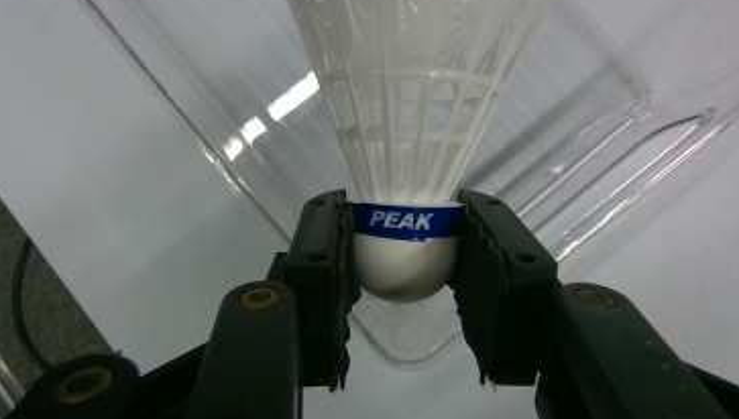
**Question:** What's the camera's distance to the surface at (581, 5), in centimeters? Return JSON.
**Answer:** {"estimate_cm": 19.9}

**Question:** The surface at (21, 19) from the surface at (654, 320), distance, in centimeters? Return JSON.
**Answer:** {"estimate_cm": 31.4}

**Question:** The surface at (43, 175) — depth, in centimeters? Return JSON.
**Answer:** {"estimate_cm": 19.6}

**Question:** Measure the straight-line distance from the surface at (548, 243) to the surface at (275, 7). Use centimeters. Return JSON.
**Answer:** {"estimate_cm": 16.0}

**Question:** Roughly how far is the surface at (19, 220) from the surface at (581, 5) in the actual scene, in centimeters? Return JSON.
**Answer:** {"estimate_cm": 27.1}

